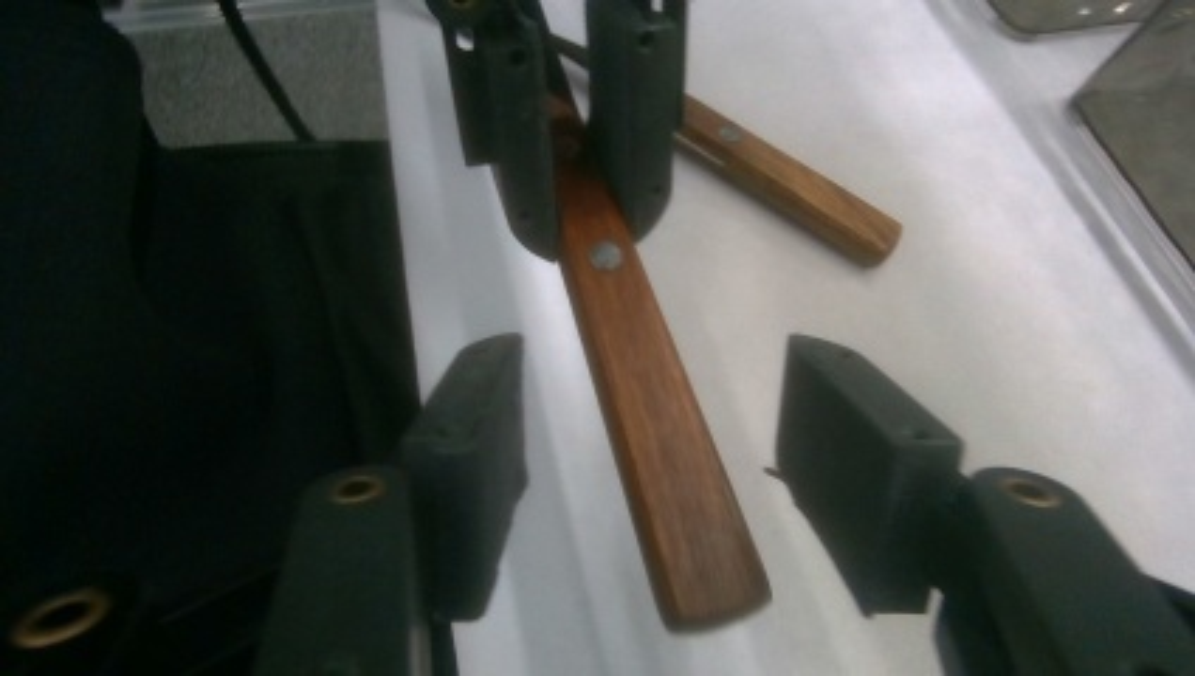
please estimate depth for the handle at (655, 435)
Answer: 10 centimetres.
